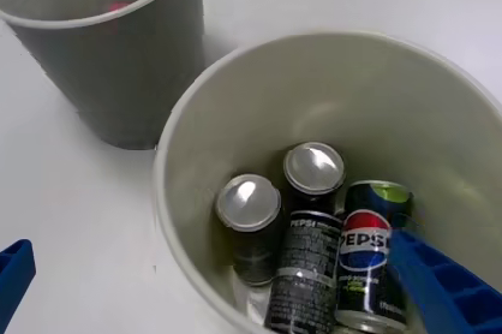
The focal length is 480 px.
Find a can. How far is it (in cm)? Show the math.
Pixel: (303, 297)
Endpoints: (277, 270), (334, 281)
Size in pixels = sqrt((334 - 277)**2 + (281 - 270)**2) = 58 px
Actual size ~ 4.3 cm
Distance = focal length * actual size / size in pixels = 480 * 4.3 / 58 = 35.6 cm
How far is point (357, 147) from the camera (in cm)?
39.3
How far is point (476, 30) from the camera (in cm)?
59.9
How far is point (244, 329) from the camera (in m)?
0.222
